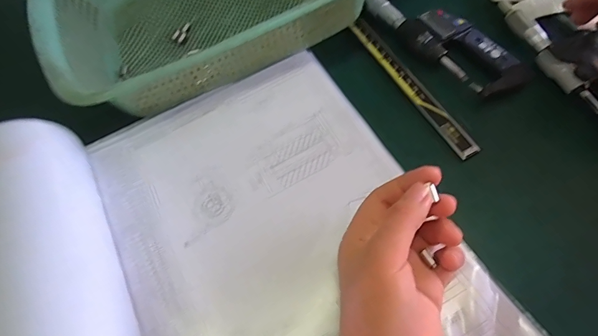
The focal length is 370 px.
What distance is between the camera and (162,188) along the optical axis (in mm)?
300

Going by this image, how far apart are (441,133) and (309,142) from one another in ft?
0.363

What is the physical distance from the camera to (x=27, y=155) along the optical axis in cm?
26.5

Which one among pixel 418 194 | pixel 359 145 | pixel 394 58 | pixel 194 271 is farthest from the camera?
pixel 394 58

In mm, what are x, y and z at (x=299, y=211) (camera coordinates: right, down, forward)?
(0, 33, 281)

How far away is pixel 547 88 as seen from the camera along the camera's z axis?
1.040ft

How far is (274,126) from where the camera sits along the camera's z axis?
12.46 inches

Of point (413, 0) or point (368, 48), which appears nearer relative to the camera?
point (368, 48)

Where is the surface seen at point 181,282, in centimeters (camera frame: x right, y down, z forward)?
(-8.3, 8.1, 26.2)

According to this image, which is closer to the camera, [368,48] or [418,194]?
[418,194]

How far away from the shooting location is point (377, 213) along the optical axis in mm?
231

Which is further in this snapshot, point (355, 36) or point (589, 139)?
point (355, 36)

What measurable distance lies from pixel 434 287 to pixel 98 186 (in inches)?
10.21

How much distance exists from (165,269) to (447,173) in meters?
0.261

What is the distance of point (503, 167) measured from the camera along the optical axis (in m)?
0.333

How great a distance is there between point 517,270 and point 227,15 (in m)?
0.367

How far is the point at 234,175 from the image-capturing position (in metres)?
0.299

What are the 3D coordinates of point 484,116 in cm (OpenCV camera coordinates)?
(16.8, -4.7, 33.7)

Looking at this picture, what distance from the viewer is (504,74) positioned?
1.044ft

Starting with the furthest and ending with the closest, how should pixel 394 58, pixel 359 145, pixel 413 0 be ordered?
1. pixel 413 0
2. pixel 394 58
3. pixel 359 145

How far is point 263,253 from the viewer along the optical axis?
0.269 m

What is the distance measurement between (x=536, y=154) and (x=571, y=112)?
1.64 inches

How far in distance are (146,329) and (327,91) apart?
22.7cm
